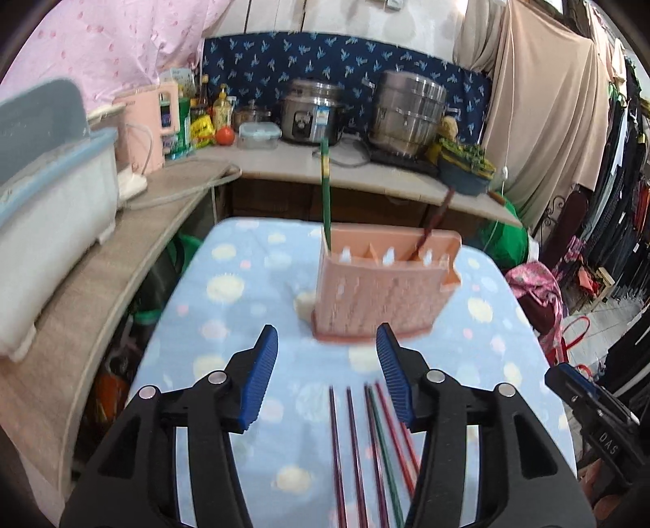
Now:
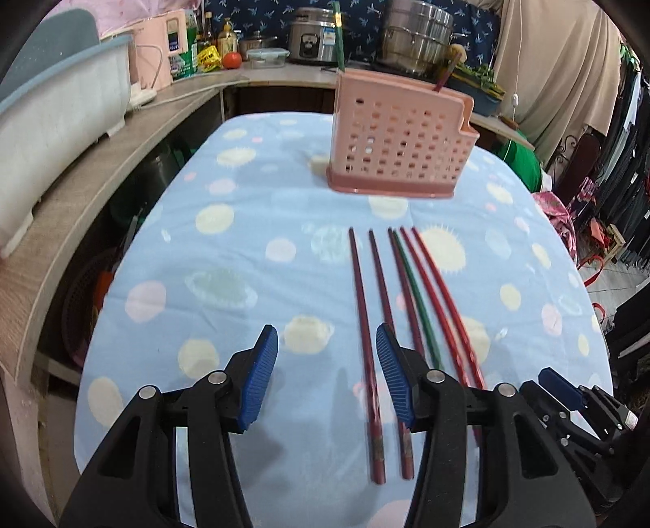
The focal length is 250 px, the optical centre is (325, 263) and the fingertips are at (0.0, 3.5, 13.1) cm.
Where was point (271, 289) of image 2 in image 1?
[263, 444]
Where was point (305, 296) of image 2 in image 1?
[291, 451]
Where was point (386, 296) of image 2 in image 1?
[357, 451]
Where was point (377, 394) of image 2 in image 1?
[345, 518]
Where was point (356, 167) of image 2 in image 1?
[338, 326]
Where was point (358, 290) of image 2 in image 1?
[334, 448]
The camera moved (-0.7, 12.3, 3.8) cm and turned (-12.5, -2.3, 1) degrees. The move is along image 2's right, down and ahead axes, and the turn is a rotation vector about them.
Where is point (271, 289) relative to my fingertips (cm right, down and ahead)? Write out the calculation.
Match in image 1: (263, 444)
Lens distortion: too large to triangulate
Estimated depth ≈ 21.3 cm
Right of the camera = (x − centre x) × depth ÷ focal length = (271 − 325) × 21.3 ÷ 250 = -4.6 cm
Down from the camera = (y − centre y) × depth ÷ focal length = (289 − 263) × 21.3 ÷ 250 = 2.2 cm
From the fingertips = (right, down, depth) − fingertips = (-4.6, 2.2, 21.3) − (0.0, 3.5, 13.1) = (-4.6, -1.3, 8.2) cm
Between the fingers? no
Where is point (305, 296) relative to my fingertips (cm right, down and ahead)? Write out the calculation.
Match in image 1: (291, 451)
Lens distortion: too large to triangulate
Estimated depth ≈ 21.2 cm
Right of the camera = (x − centre x) × depth ÷ focal length = (305 − 325) × 21.2 ÷ 250 = -1.7 cm
Down from the camera = (y − centre y) × depth ÷ focal length = (296 − 263) × 21.2 ÷ 250 = 2.8 cm
From the fingertips = (right, down, depth) − fingertips = (-1.7, 2.8, 21.2) − (0.0, 3.5, 13.1) = (-1.7, -0.7, 8.1) cm
Between the fingers? no
